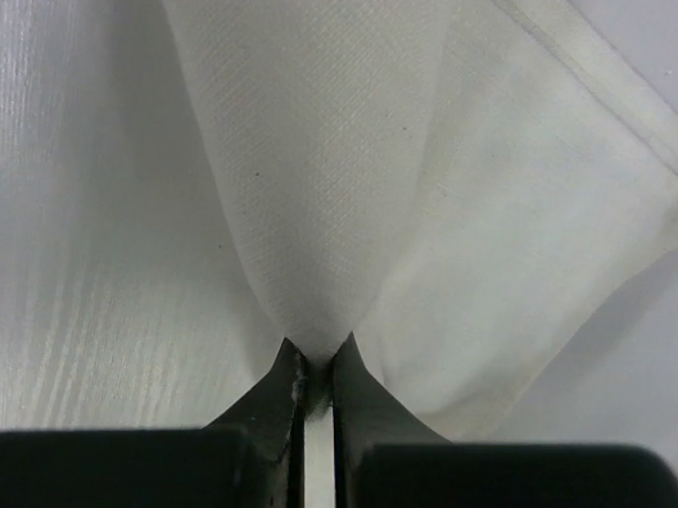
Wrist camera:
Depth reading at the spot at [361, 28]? I'd say 4.3 inches.
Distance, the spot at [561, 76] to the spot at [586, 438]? roughly 5.4 inches
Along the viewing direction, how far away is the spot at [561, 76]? Depth: 5.8 inches.
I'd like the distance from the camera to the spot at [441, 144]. That's 5.6 inches.
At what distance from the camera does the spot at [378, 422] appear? Roughly 3.1 inches from the viewpoint.
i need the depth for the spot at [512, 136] The camera is 6.0 inches from the spot at [512, 136].
